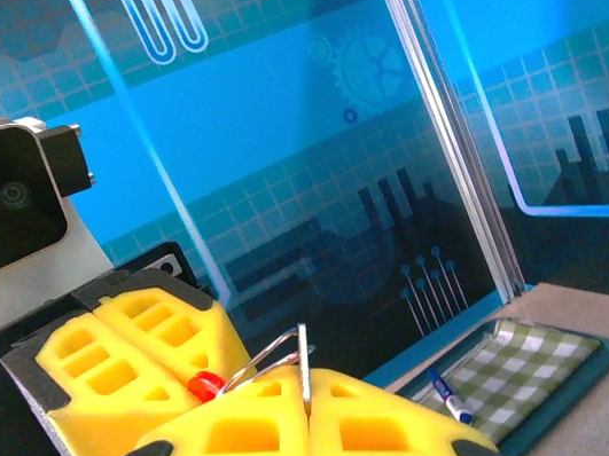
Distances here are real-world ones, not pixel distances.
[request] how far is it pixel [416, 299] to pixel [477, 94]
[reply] 38 cm
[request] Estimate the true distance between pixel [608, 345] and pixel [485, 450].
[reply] 66 cm
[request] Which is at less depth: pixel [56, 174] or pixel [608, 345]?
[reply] pixel [56, 174]
